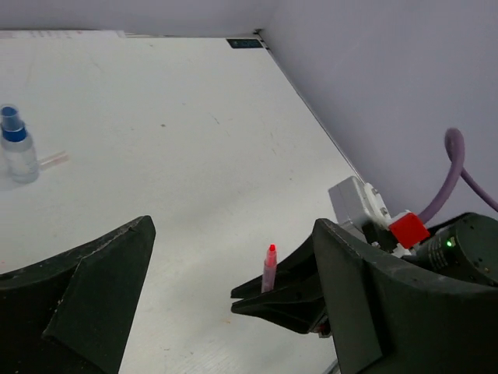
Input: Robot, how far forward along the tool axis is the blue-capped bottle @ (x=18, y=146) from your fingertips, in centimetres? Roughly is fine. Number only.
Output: 17
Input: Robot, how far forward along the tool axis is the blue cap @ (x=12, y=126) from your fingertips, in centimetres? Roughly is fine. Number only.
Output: 17
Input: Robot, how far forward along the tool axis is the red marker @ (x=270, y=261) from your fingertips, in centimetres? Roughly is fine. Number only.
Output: 4
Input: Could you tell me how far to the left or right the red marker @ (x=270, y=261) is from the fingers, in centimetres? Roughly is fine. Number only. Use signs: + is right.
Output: +3
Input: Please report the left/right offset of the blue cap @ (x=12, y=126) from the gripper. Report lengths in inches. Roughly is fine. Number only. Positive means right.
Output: -9
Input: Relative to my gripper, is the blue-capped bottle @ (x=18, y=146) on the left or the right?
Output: left
